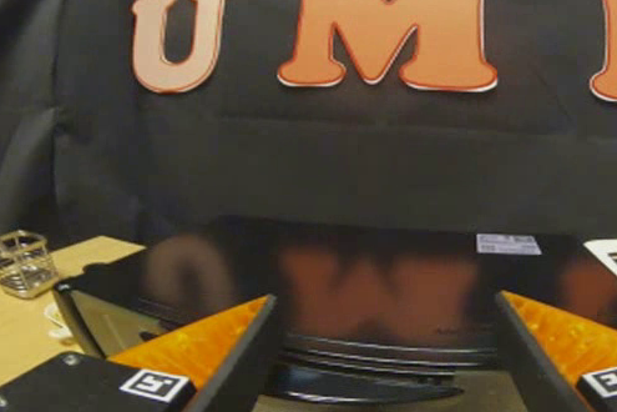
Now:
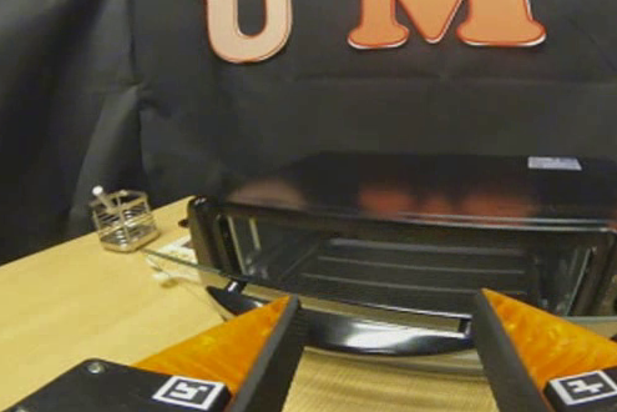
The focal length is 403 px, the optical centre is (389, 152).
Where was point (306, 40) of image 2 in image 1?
[232, 72]
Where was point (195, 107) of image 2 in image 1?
[113, 136]
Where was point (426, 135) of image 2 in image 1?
[356, 187]
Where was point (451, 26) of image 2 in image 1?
[394, 65]
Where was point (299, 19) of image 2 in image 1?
[228, 47]
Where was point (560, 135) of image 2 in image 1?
[503, 194]
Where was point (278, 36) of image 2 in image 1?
[203, 66]
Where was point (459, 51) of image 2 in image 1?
[399, 94]
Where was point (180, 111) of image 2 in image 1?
[98, 139]
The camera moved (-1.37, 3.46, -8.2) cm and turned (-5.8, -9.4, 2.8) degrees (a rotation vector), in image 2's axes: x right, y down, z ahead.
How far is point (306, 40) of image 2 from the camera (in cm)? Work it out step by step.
Match in image 1: (232, 72)
Lens distortion: too large to triangulate
Estimated depth ≈ 78.9 cm
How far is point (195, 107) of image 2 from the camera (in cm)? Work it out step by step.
Match in image 1: (113, 136)
Lens distortion: too large to triangulate
Estimated depth ≈ 95.3 cm
